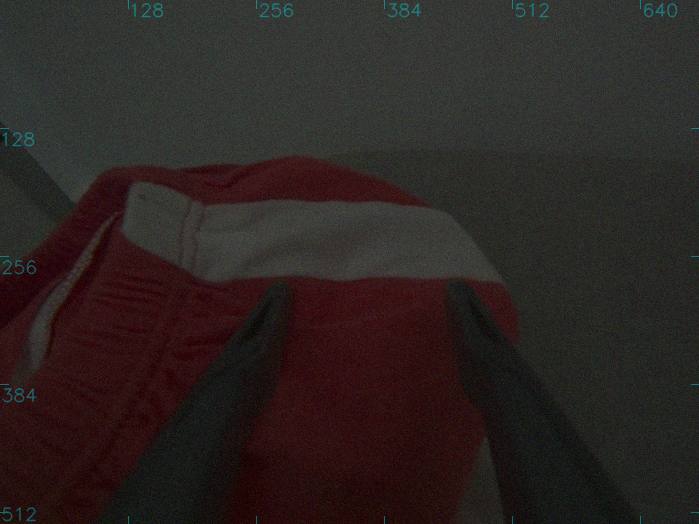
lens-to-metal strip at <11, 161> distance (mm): 609
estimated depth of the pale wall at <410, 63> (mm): 377
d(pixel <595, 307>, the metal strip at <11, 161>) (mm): 812
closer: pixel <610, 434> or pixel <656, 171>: pixel <610, 434>
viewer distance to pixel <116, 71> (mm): 540
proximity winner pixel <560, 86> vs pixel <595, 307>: pixel <595, 307>
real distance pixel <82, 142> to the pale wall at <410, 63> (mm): 612
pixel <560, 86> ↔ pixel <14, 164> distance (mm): 781
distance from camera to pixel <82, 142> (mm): 678
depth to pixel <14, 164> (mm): 613
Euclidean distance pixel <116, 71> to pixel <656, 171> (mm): 637
